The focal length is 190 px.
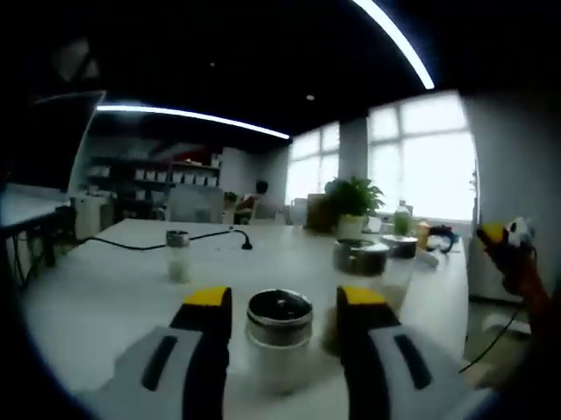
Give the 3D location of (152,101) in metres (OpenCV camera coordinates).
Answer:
(-2.920, -2.337, 2.732)

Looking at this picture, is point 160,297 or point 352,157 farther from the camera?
point 352,157

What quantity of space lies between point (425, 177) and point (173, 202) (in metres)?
2.873

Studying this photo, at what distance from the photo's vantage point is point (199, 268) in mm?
351

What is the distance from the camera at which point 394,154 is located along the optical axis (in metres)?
2.310

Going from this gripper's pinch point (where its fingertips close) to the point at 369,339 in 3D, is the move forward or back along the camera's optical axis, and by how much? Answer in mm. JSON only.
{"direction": "back", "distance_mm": 69}

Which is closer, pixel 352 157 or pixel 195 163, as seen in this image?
pixel 352 157

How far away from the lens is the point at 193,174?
4.521 metres

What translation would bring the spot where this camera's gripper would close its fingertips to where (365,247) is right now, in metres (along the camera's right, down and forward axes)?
(0.073, -0.016, 0.023)

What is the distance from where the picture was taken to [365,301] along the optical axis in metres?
0.089

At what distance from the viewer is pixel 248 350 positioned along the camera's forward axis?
144 millimetres

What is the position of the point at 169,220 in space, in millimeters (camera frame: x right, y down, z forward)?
(-942, 101, 1277)

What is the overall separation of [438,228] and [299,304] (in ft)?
2.832

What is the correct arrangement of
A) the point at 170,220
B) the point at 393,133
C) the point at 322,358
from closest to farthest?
the point at 322,358
the point at 170,220
the point at 393,133

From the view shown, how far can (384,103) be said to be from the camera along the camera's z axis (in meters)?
2.332

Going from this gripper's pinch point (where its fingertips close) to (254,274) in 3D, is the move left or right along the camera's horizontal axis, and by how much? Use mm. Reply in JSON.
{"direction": "left", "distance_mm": 63}

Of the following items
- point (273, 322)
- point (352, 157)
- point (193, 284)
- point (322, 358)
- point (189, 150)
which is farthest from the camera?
point (189, 150)

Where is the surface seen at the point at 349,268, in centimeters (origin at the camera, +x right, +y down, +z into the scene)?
(5.5, 5.2, 14.3)

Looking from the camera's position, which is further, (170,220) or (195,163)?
(195,163)

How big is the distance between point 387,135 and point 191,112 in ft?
11.750

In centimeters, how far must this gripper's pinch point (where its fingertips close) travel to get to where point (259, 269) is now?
30.2

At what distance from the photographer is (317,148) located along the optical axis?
3791 millimetres

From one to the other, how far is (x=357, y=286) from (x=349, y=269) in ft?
0.055

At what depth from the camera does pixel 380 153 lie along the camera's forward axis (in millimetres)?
2510

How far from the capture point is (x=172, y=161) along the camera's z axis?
421.8 cm

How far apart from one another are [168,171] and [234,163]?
6.523ft

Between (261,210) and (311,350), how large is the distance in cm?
250.2
